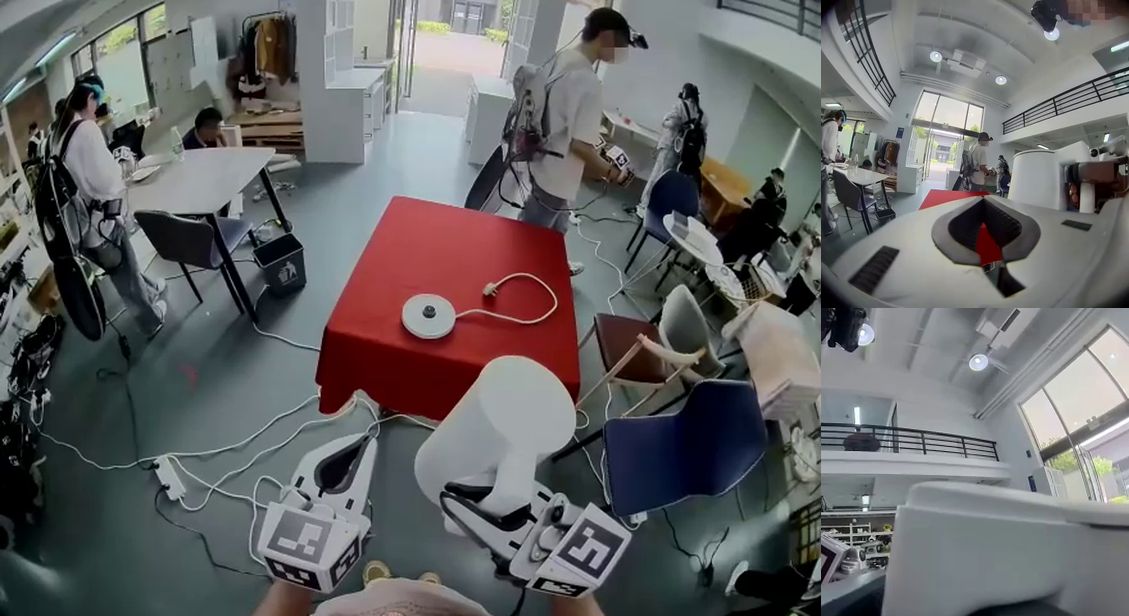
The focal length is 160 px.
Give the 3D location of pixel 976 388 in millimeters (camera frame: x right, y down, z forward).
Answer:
(184, -2592, 5637)

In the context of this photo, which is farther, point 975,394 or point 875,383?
point 975,394

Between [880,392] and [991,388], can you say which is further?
[991,388]

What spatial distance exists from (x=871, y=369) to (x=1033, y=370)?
444.3 centimetres

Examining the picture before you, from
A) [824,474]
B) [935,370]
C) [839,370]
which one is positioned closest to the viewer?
[824,474]

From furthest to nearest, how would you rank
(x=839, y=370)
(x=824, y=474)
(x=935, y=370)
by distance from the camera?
(x=935, y=370) > (x=839, y=370) > (x=824, y=474)

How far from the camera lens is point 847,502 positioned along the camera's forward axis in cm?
387.8

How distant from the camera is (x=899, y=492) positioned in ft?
14.28

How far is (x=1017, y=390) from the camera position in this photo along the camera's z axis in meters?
4.87

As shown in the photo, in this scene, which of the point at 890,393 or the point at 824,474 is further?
the point at 890,393

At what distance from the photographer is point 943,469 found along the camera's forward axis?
11.992 feet

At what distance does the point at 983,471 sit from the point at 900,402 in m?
2.94

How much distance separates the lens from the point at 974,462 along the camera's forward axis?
424.6 cm

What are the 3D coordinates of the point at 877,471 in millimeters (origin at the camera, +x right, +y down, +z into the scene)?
(-1878, 140, 2661)

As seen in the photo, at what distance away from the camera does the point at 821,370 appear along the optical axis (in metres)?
2.68

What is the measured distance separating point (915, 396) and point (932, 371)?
1088 millimetres

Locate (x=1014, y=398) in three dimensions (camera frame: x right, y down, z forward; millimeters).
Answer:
(1259, -1907, 5002)

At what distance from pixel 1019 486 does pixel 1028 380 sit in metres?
2.97

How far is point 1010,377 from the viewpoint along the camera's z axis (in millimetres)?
4765

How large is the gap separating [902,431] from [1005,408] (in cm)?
330.6

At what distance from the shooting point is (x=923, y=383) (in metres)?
4.54

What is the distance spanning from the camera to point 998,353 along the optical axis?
177.56 inches

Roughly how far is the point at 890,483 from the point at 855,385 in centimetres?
289.5
